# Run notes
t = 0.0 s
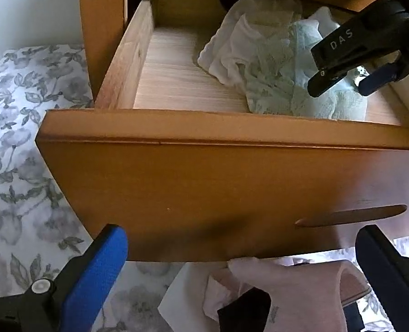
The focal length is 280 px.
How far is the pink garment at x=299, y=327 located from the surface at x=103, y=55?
31.9 cm

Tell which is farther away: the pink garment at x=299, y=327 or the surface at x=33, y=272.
the surface at x=33, y=272

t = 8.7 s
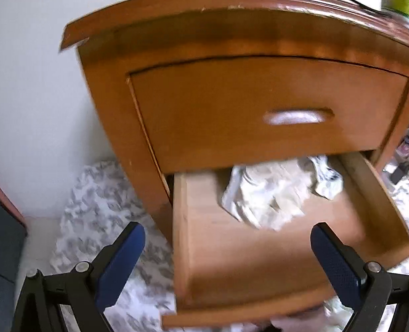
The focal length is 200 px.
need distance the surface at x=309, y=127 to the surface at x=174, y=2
21.9 cm

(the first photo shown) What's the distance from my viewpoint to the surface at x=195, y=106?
26.1 cm

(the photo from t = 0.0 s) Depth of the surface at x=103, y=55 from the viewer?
27.3 cm

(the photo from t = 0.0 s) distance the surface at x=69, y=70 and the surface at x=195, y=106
44.3 cm

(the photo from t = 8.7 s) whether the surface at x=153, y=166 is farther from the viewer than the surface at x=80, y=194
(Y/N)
N

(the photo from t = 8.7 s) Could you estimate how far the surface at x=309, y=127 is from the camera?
24.2 cm

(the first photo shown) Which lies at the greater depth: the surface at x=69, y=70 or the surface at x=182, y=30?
the surface at x=69, y=70

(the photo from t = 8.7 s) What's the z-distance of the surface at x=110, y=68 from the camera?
16.8 cm

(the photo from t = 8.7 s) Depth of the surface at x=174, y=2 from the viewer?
11.6 cm

